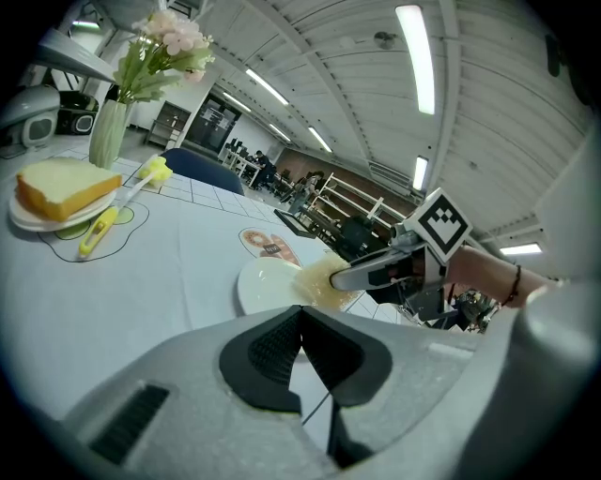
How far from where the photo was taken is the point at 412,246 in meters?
0.14

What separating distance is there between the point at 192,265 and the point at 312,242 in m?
0.38

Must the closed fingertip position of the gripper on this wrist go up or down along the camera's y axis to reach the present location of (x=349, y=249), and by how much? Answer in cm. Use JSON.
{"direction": "down", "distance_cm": 19.3}

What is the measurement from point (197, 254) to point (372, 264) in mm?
216

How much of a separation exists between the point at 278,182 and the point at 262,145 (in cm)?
148.4

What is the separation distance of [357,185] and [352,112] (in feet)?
7.18

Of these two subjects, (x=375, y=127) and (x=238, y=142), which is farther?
(x=238, y=142)

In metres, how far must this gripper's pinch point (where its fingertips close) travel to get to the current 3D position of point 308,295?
0.09

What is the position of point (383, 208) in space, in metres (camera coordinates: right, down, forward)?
(2.412, -0.797, 3.715)

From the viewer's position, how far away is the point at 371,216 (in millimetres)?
3775

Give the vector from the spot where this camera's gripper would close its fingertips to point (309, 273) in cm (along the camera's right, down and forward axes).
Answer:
(0.5, 0.1, 9.1)

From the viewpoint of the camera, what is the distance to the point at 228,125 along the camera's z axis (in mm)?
3778

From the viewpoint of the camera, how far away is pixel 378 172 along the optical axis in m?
3.55

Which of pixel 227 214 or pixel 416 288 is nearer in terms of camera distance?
pixel 416 288

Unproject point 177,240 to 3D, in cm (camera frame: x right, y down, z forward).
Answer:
(-15.6, 0.6, 14.9)

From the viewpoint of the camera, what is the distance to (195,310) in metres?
0.10

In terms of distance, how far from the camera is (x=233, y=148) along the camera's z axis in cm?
400.4

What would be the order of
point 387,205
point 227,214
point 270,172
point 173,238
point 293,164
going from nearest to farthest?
point 173,238
point 227,214
point 387,205
point 270,172
point 293,164

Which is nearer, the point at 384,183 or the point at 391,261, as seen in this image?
the point at 391,261

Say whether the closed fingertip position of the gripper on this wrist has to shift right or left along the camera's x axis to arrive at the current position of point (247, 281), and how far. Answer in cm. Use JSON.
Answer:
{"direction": "left", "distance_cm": 7.0}

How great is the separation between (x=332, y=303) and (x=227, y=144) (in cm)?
551.7

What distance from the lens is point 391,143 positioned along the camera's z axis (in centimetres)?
247.9

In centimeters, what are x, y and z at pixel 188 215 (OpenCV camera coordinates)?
(-18.9, -3.5, 20.2)

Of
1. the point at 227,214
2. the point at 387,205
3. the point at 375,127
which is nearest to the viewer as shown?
the point at 227,214

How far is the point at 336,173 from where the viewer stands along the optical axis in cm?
434.1

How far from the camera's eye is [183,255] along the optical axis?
0.14 meters

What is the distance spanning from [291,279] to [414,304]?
18.0cm
